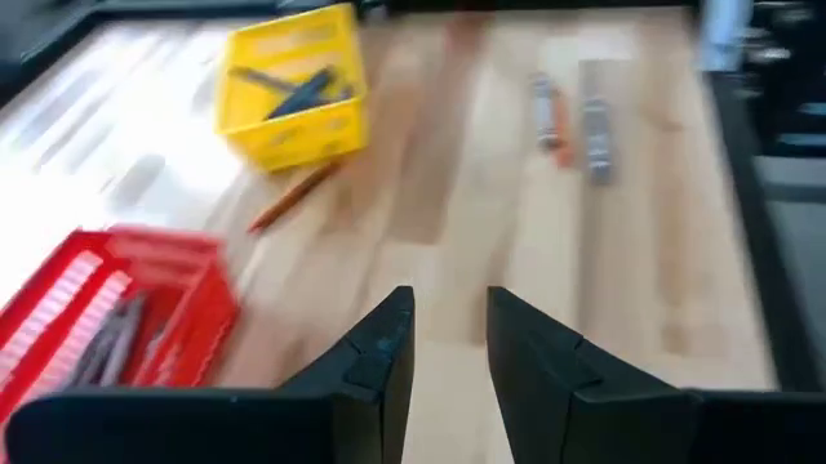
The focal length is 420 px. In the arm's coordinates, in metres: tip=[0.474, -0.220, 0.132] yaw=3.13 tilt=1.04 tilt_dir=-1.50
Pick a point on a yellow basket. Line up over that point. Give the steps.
Yellow basket: pixel (291, 45)
Spot straight below the gripper: (471, 436)
Error right in the picture ≈ -0.142 m
Error up in the picture ≈ 0.338 m
Picture right, in the arm's axes = (cos(yaw), sin(yaw)) = (cos(3.13), sin(3.13)) = (-1.000, 0.012)
Picture up, in the arm's axes = (-sin(yaw), cos(yaw)) = (-0.012, -1.000)
Move = error right * picture right + error up * picture up = -0.142 * (-1.000, 0.012) + 0.338 * (-0.012, -1.000) = (0.138, -0.340) m
Target = tip + move = (0.474, -0.220) + (0.138, -0.340) = (0.612, -0.560) m
Distance to move = sqrt(0.138^2 + (-0.340)^2) = 0.367 m
Lined up already (within 0.02 m)? 0.367 >= 0.02, so no
